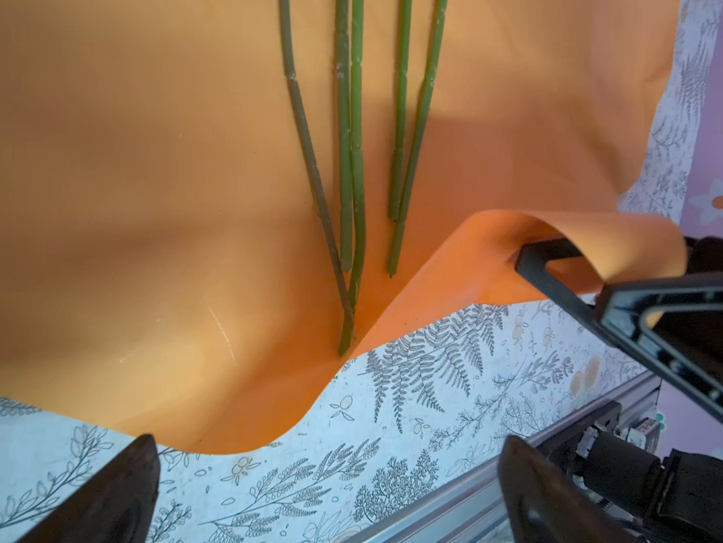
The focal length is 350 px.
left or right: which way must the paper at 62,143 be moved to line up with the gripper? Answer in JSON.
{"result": "right"}
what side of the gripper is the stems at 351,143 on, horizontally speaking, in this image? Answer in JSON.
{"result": "right"}
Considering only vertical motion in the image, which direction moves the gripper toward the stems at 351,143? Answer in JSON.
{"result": "up"}
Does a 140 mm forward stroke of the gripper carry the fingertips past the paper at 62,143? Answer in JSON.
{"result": true}
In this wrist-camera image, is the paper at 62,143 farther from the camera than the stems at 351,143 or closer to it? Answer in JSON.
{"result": "closer"}
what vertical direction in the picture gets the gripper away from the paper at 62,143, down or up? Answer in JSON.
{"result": "down"}
